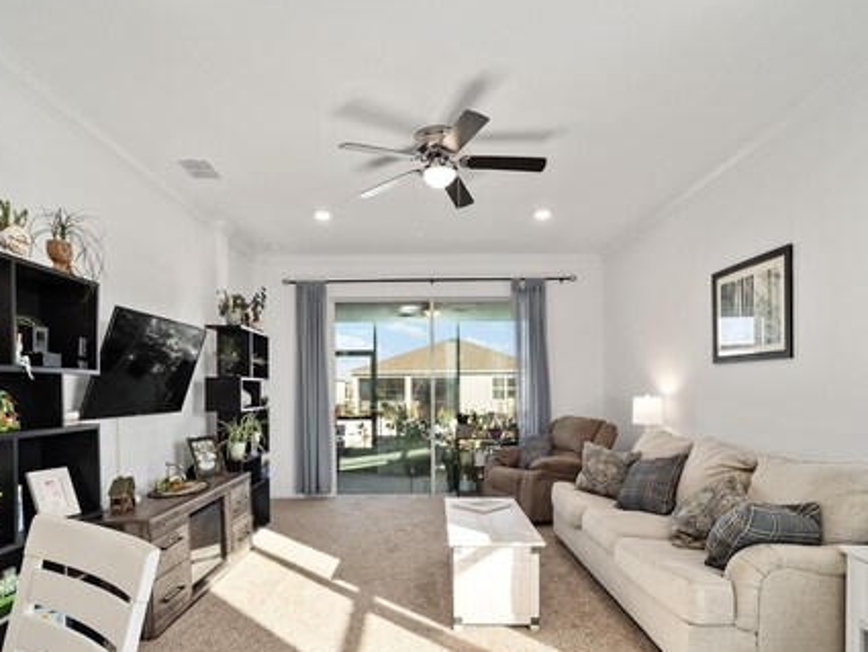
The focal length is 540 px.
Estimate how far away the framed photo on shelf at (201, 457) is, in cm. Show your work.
Opposite edges: (201, 436), (208, 476)
Physical size ~ 31.8 cm
Size in pixels = sqrt((208 - 201)**2 + (476 - 436)**2) = 41 px
Depth = focal length * physical size / size in pixels = 540 * 31.8 / 41 = 418.8 cm
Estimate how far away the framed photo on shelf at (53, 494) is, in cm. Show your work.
Opposite edges: (51, 468), (66, 516)
Physical size ~ 23.8 cm
Size in pixels = sqrt((66 - 51)**2 + (516 - 468)**2) = 50 px
Depth = focal length * physical size / size in pixels = 540 * 23.8 / 50 = 257.0 cm
